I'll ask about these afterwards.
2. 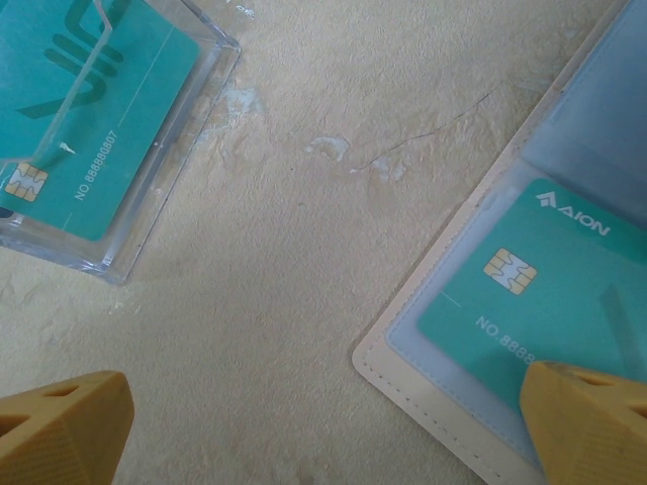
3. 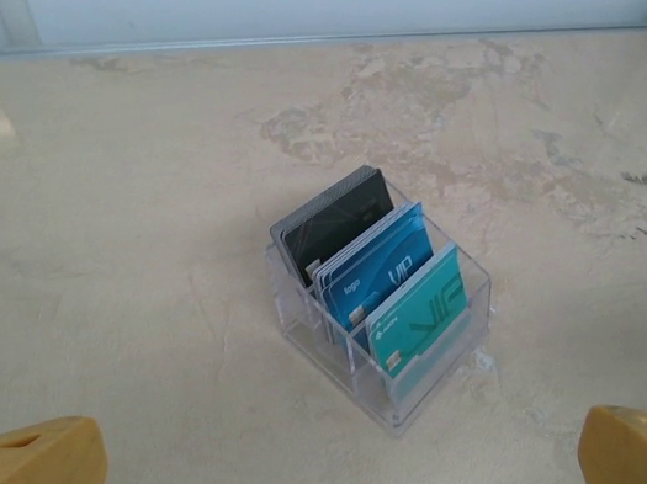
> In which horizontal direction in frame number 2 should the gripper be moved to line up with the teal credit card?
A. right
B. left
A. right
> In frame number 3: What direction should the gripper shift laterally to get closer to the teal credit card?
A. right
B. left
A. right
